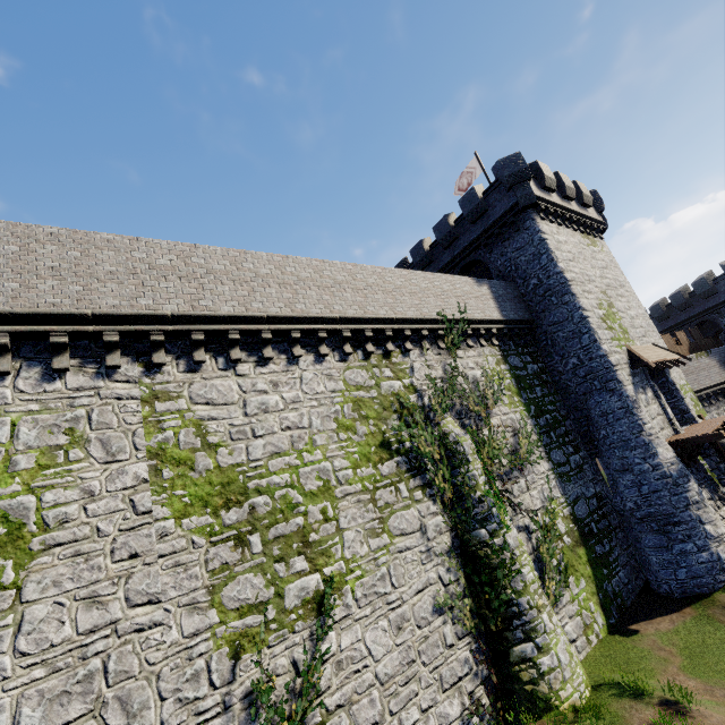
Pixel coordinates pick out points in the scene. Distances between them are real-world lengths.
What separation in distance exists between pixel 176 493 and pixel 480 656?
1025 cm

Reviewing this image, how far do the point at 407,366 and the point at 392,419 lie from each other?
8.29 ft

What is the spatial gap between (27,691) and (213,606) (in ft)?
10.2

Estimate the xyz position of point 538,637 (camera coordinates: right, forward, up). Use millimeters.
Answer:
(5406, 11125, -8431)

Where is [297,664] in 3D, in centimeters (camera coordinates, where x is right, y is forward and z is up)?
(-153, 854, -711)

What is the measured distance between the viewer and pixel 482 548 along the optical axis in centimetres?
1206

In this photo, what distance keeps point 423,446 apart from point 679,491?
40.1ft

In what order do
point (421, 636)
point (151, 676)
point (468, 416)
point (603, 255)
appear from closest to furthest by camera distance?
point (151, 676)
point (421, 636)
point (468, 416)
point (603, 255)

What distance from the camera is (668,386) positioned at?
21094 mm

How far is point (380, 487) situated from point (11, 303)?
34.6 ft

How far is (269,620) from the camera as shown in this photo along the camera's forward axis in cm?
860

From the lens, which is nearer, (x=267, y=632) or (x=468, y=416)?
(x=267, y=632)

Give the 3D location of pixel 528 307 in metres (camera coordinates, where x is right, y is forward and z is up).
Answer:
(9.61, 21.00, 3.18)

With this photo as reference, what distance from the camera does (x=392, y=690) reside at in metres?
9.38

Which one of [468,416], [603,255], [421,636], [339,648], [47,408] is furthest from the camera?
[603,255]

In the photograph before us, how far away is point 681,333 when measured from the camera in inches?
1167

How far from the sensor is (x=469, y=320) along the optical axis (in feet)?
56.7

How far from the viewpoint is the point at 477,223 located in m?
22.9

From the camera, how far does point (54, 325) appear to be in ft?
27.8

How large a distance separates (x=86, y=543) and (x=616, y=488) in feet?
67.7

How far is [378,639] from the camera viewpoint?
9727 millimetres

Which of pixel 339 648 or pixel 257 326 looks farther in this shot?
pixel 257 326

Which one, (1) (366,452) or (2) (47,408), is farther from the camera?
(1) (366,452)
